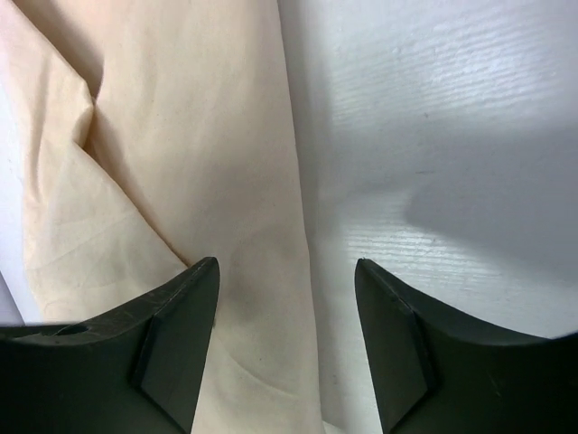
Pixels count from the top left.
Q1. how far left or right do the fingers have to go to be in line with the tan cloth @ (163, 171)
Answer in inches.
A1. 2.4 in left

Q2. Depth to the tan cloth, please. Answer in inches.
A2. approx. 7.3 in

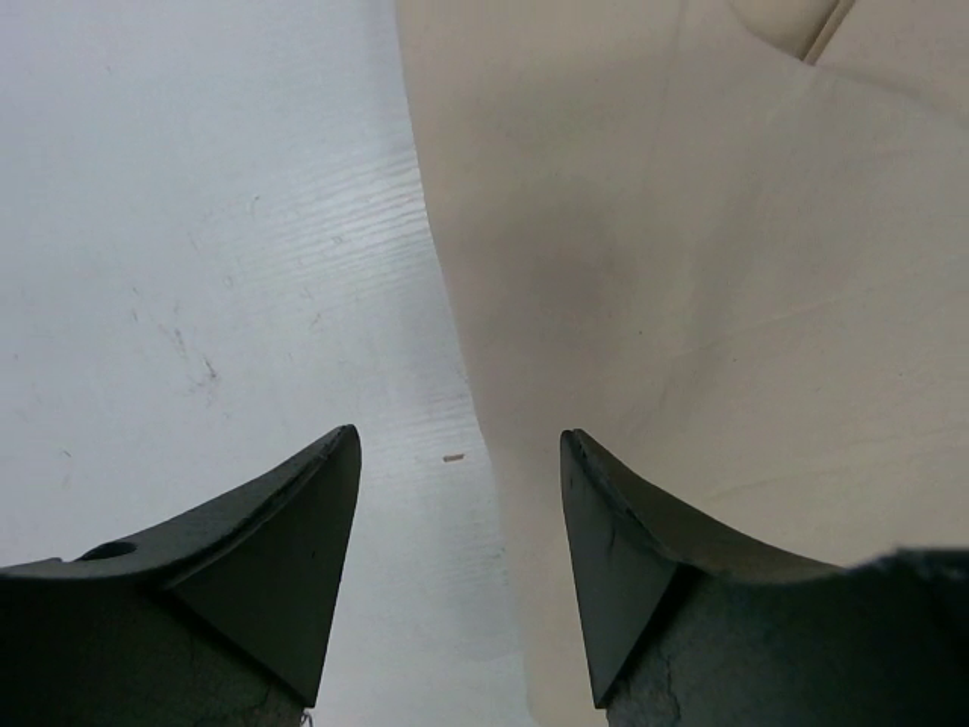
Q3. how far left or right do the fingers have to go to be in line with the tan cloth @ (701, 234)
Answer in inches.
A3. 3.7 in right

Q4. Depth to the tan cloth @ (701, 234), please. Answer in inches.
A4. approx. 9.6 in

